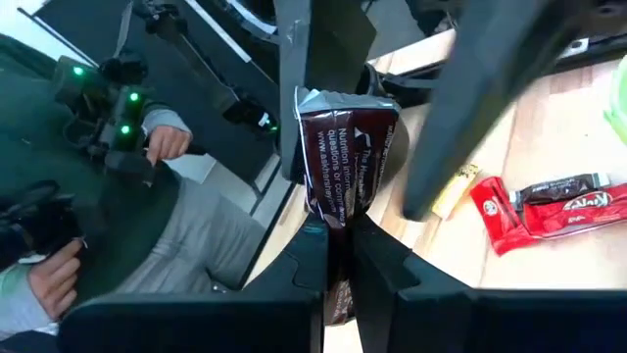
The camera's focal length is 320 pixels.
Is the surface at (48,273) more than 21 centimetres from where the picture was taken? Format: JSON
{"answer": true}
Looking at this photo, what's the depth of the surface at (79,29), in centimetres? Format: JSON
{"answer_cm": 167.1}
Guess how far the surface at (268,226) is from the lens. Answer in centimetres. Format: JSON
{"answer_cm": 61.7}
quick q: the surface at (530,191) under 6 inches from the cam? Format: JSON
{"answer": false}
